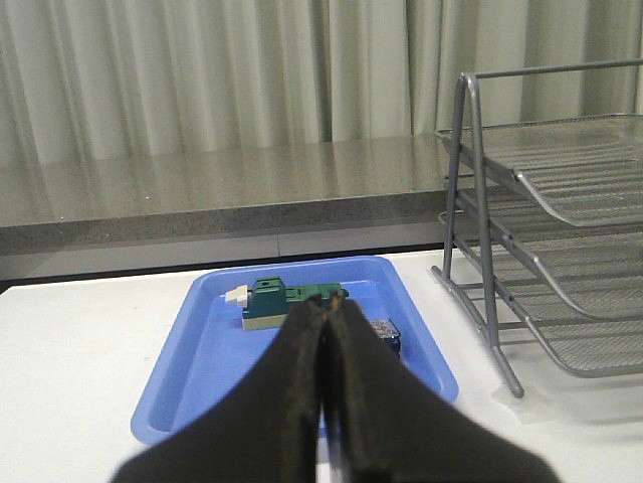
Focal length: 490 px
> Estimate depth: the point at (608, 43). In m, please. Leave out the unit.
1.224
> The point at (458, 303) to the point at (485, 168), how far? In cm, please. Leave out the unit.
19.5
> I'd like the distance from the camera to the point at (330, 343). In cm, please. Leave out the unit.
10.8
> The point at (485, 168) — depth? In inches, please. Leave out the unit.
18.1
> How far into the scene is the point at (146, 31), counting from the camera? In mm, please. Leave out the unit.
1170
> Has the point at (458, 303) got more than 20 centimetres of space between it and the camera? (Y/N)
Y
